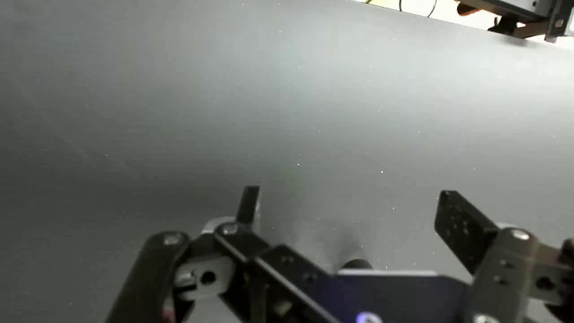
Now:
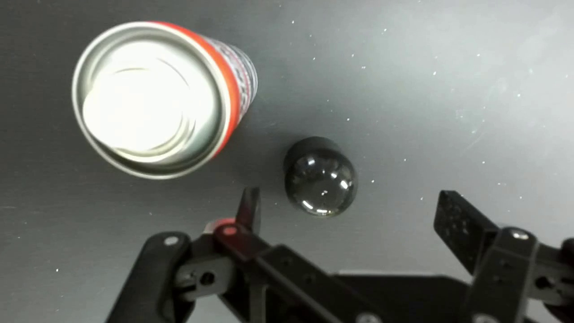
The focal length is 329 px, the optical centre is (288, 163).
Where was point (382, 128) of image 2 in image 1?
[380, 242]
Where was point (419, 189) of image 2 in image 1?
[411, 260]
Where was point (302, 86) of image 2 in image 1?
[334, 242]
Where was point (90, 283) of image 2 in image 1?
out of view
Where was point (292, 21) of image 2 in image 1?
[318, 218]
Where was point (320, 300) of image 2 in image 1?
on the gripper
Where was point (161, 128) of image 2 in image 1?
out of view
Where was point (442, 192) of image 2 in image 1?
on the gripper
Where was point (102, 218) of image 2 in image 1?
out of view
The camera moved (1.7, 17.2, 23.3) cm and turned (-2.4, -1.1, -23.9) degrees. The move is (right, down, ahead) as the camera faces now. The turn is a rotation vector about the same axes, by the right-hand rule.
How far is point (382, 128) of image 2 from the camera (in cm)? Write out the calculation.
Same point in image 1: (380, 242)
Lens distortion: small
Without the rotation = (380, 242) rotated by (2.4, 1.1, 23.9) degrees = (349, 260)
Parallax in y = 260 - 128 = 132 px
Pixels from centre = 260 - 163 = 97 px
Depth = (focal length × move down - pixels from centre × move ahead) / parallax = (329 × 17.2 - 97 × 23.3) / 132 = (5658.8 - 2260.1) / 132 = 3398.7 / 132 = 25.7 cm
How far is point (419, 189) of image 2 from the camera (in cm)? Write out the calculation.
Same point in image 1: (411, 260)
Lens distortion: small
Without the rotation = (411, 260) rotated by (2.4, 1.1, 23.9) degrees = (369, 288)
Parallax in y = 288 - 189 = 99 px
Pixels from centre = 288 - 163 = 125 px
Depth = (focal length × move down - pixels from centre × move ahead) / parallax = (329 × 17.2 - 125 × 23.3) / 99 = (5658.8 - 2912.5) / 99 = 2746.3 / 99 = 27.7 cm
